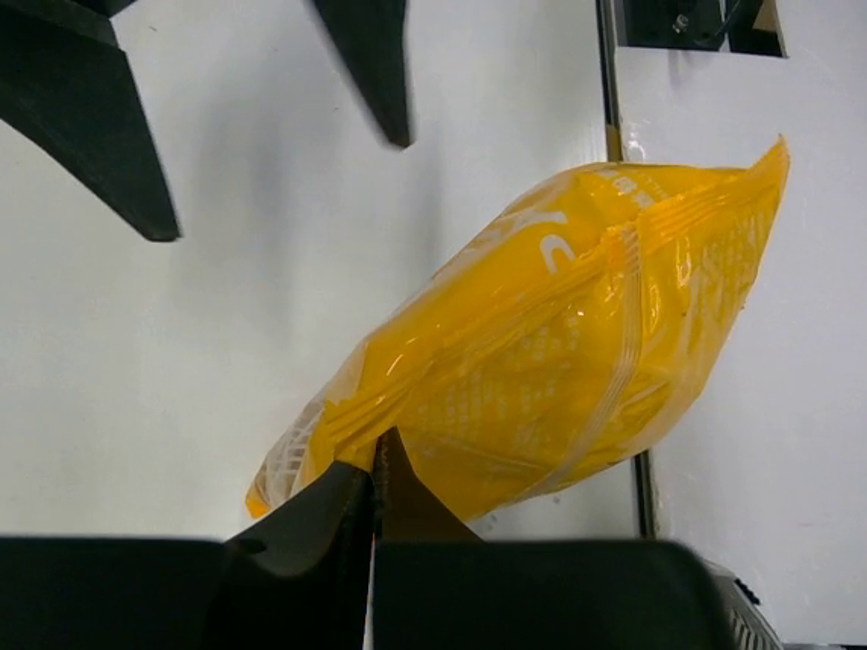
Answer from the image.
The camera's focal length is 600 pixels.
Give the straight-line distance between the yellow bag @ (567, 337) and the tool tip. Reply in plain English.
About 55 millimetres.
